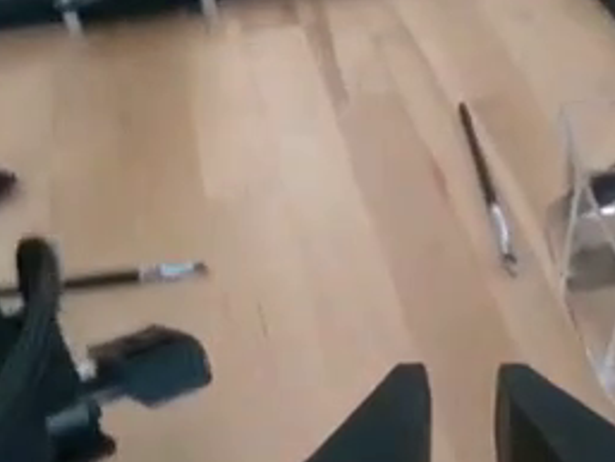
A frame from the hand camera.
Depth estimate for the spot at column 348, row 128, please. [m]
0.517 metres.
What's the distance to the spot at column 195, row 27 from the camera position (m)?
0.626 metres.
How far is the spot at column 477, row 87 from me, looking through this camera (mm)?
539 millimetres.
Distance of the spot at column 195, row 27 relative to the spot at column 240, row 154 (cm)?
16.9 centimetres.
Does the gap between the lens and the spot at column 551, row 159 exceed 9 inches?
Yes.
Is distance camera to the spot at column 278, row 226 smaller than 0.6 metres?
Yes.
